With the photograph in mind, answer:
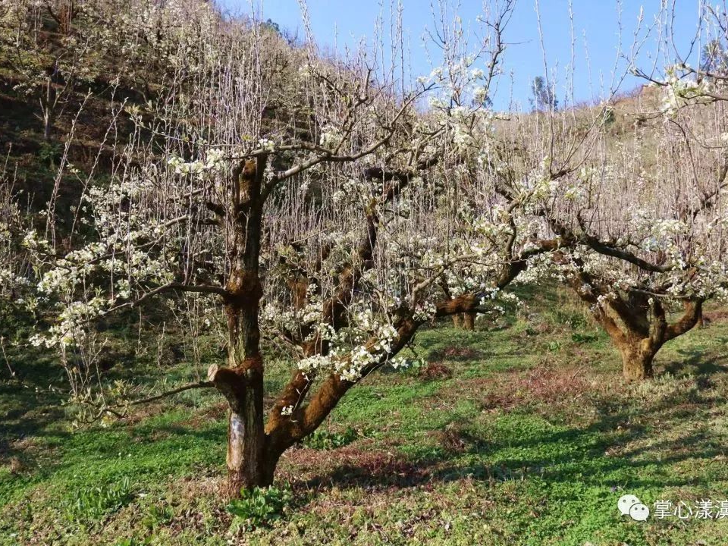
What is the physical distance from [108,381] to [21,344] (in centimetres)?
348

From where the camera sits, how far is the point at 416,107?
1397cm

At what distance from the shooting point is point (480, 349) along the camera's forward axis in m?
17.6

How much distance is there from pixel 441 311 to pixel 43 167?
833 inches

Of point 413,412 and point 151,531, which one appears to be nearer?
point 151,531

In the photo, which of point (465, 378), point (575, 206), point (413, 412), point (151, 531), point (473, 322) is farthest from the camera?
point (473, 322)

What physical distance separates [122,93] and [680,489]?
105 feet

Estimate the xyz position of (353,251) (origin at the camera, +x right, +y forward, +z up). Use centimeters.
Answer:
(-18, 864, 35)

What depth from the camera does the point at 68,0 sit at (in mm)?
33026

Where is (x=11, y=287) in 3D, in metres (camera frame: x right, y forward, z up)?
(-8.44, 12.66, -0.34)

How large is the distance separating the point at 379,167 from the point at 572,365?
27.4 ft

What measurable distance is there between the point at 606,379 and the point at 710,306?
13.4m

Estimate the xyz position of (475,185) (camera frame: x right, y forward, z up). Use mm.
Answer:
(1994, 9626, 1564)

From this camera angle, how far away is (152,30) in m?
31.8

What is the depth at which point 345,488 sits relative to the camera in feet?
24.7

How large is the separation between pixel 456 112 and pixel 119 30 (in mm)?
32687

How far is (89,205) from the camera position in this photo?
69.8ft

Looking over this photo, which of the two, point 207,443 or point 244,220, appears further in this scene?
point 207,443

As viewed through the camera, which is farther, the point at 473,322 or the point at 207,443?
the point at 473,322

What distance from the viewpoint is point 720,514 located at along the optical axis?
6.46 m

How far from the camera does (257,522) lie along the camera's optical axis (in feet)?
21.6

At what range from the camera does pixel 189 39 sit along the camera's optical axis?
24836 mm

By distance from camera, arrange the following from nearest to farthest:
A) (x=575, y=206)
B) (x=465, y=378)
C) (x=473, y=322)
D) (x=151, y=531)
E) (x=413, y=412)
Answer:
1. (x=151, y=531)
2. (x=575, y=206)
3. (x=413, y=412)
4. (x=465, y=378)
5. (x=473, y=322)
